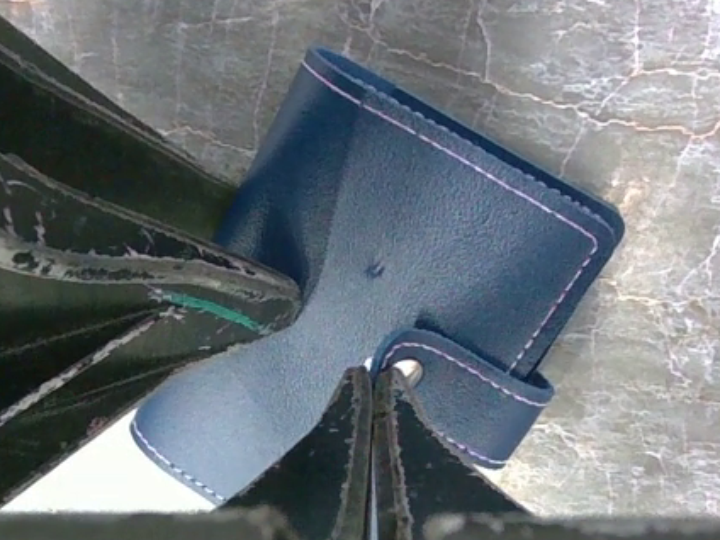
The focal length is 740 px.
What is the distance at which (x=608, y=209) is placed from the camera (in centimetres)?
15.2

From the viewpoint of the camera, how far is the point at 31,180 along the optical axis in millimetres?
96

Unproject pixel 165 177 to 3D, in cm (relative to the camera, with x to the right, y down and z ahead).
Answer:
(-3.8, -1.8, 14.8)

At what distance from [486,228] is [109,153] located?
0.073 metres

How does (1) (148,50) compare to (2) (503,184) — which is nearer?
(2) (503,184)

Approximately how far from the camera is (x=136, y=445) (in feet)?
0.657

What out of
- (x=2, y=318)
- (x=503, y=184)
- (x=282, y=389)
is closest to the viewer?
(x=2, y=318)

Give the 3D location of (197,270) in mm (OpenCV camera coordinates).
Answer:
(-27, 0, 124)

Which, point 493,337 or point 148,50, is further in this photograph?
point 148,50

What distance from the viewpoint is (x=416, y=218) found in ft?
0.489

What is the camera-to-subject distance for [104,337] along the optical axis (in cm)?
12.2

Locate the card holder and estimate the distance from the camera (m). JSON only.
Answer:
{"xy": [430, 247], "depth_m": 0.150}

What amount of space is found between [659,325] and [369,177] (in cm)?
7.2

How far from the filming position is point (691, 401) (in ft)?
0.534

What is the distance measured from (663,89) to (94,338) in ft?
0.392

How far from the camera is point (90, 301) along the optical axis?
0.116m

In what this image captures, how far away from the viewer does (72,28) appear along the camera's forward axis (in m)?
0.175

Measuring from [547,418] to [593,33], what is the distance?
0.283 feet
